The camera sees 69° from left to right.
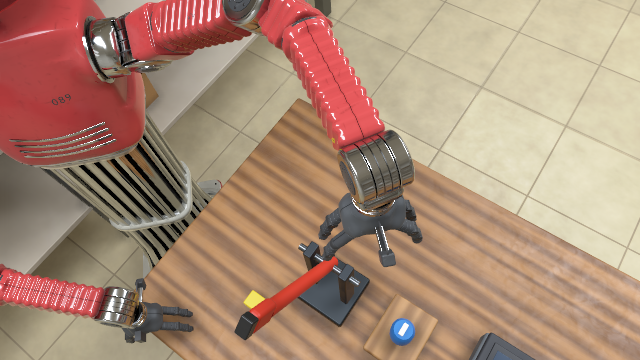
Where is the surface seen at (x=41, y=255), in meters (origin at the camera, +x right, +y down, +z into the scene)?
(-1.056, 0.286, 1.780)

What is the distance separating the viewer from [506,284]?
3.903 feet

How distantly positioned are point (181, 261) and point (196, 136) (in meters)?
1.256

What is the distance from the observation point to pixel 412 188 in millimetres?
1328

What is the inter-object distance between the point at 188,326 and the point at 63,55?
679 mm

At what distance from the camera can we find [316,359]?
1138 mm

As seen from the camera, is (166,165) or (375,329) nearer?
(375,329)

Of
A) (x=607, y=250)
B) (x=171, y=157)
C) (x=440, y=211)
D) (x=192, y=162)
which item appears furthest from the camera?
(x=192, y=162)

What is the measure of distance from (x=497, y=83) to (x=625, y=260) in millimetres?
1029

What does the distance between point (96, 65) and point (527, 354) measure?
3.730 ft

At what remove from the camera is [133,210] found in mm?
1382

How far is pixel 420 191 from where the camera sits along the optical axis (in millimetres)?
1322

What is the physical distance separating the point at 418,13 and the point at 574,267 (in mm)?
1918

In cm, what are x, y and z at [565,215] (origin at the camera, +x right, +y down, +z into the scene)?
(109.7, 15.9, 209.8)

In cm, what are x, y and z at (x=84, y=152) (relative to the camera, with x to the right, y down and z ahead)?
(-53.2, -6.2, 106.1)

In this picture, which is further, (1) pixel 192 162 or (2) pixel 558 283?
(1) pixel 192 162

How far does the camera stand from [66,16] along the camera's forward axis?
0.861m

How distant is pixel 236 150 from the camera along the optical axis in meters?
2.365

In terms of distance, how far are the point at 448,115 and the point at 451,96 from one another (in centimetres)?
12.1

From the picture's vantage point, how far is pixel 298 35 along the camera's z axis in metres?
0.612

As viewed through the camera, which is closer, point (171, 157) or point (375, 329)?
point (375, 329)

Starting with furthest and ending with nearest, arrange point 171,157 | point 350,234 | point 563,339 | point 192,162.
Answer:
point 192,162, point 171,157, point 563,339, point 350,234

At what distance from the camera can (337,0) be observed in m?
2.795
